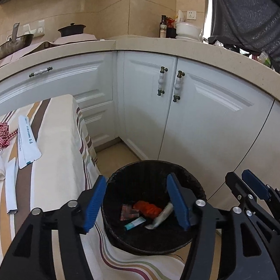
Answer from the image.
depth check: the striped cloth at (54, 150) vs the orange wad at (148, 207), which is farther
As for the striped cloth at (54, 150) and the orange wad at (148, 207), the farther away is the orange wad.
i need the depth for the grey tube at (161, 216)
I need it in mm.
From the look of it, the grey tube at (161, 216) is 351 mm from the camera.
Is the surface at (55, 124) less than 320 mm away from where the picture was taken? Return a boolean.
True
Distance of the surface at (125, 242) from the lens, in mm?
Relative to the camera, the surface at (125, 242) sits at a depth of 209 mm.
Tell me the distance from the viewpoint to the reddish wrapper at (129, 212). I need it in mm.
From the look of it, the reddish wrapper at (129, 212) is 371 mm from the camera.
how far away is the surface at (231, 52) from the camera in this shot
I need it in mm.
The z-distance from the camera to the surface at (231, 52) is 217 mm.
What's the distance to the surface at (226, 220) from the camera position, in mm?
The scene depth at the surface at (226, 220) is 61 mm.
